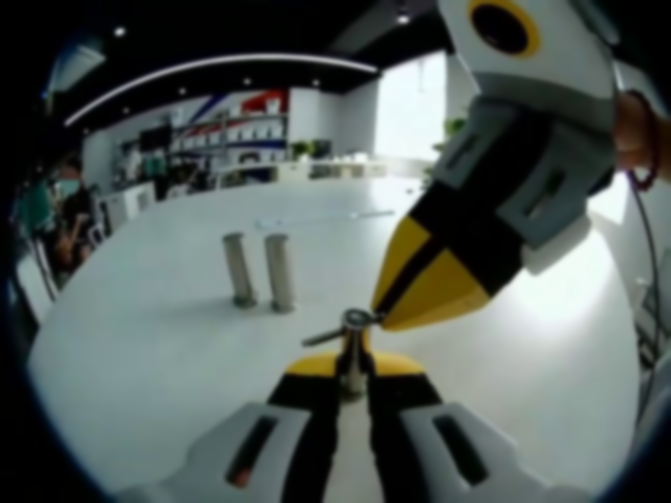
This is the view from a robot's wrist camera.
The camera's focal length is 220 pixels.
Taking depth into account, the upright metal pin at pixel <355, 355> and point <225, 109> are 5.690 meters apart.
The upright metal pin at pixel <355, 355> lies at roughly 0.098 meters from the camera.
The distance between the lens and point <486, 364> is 0.132 meters.
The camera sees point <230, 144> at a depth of 4.000 meters.
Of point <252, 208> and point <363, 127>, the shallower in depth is point <252, 208>.
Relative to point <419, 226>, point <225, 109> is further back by 3.604 meters.
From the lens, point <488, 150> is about 0.075 meters away.
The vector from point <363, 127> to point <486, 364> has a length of 5.113 meters.
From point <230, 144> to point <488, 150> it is 5.359 meters.
